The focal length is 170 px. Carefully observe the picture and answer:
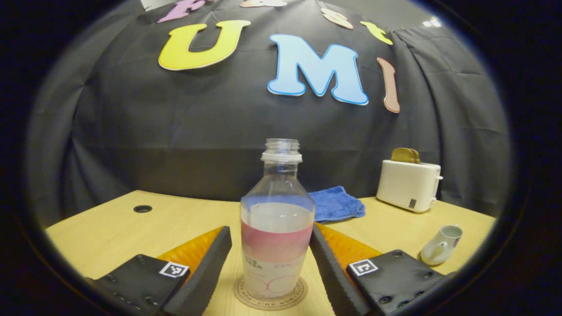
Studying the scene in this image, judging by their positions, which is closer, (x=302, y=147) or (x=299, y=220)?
(x=299, y=220)

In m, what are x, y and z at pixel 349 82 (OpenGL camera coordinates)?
(0.270, 0.322, -0.523)

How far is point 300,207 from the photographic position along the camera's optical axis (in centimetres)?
11.8

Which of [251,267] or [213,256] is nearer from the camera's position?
[213,256]

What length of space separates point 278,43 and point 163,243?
0.748 meters

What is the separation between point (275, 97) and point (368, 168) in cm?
45.2

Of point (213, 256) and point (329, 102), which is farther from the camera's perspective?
point (329, 102)

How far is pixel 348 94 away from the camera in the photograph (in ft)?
1.714

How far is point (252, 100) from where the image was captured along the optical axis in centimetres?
46.8

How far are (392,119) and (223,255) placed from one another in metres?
0.784

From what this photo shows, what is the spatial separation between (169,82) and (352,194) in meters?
0.815

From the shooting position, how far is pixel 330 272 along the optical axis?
0.242 ft

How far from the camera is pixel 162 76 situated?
395mm

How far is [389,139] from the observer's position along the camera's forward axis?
0.588 metres

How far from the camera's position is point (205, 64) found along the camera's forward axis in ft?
1.394

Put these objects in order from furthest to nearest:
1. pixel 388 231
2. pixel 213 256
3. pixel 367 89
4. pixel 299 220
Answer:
1. pixel 367 89
2. pixel 388 231
3. pixel 299 220
4. pixel 213 256

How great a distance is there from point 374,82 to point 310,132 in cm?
43.1

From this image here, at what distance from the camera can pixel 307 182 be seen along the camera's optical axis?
53.1 cm

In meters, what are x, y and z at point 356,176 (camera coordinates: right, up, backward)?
(0.285, -0.077, -0.565)

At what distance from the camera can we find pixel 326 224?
37.6cm

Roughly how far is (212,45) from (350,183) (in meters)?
0.780

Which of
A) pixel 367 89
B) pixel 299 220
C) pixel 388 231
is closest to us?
pixel 299 220

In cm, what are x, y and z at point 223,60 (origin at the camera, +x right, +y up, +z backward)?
(-18.7, 38.1, -43.8)
